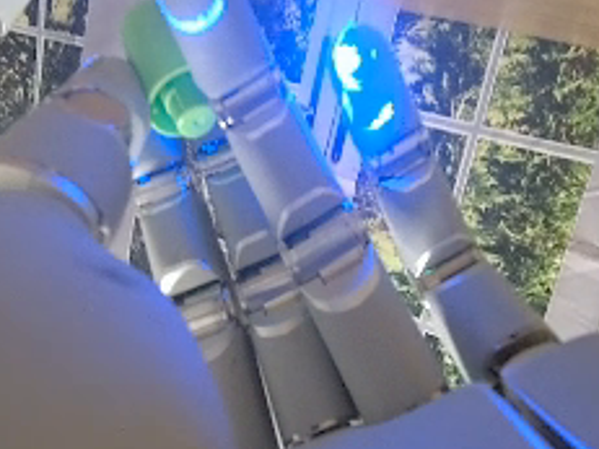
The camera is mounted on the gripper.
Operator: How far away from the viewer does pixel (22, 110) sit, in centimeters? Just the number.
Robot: 96.2
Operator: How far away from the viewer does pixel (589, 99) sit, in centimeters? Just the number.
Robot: 53.9
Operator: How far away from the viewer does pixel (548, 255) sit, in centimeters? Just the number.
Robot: 55.2
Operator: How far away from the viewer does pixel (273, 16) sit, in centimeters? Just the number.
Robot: 70.5
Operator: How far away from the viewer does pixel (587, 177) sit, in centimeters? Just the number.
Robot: 53.8
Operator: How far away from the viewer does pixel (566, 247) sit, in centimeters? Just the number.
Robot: 54.3
